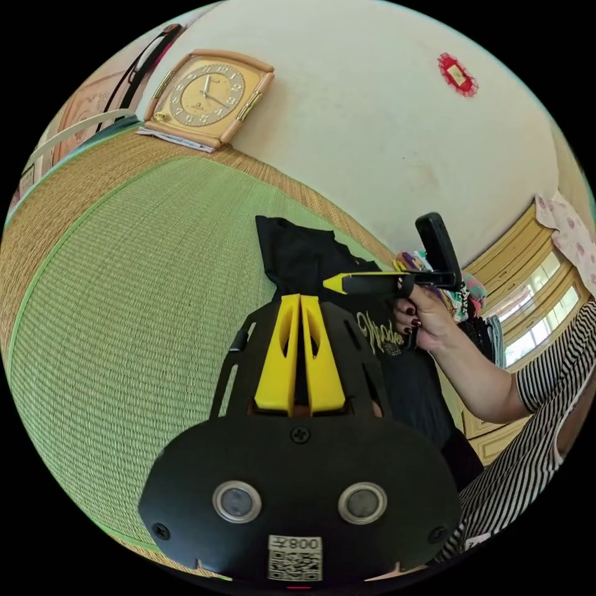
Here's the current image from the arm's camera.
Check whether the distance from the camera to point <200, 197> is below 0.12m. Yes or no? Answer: no
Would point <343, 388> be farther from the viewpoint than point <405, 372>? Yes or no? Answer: no
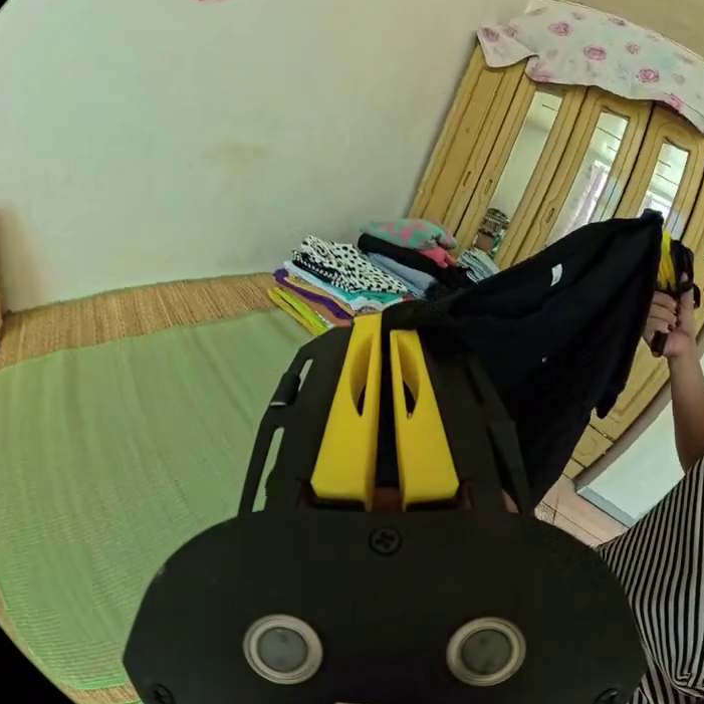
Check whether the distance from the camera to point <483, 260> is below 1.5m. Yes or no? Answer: yes
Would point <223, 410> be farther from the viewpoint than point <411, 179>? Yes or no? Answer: no
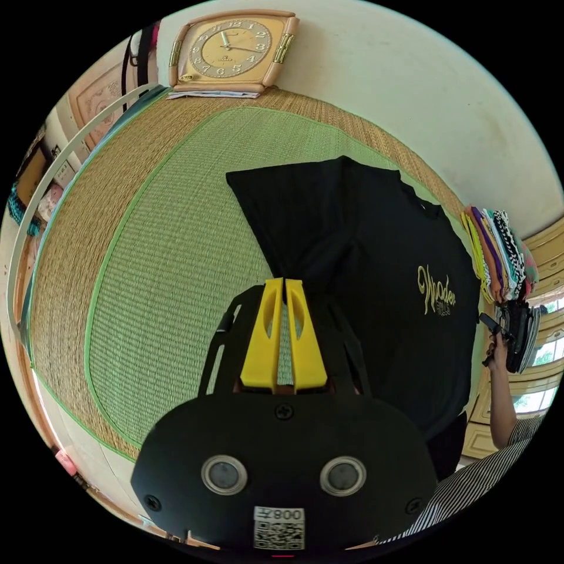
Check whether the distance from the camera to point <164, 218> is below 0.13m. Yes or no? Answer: no
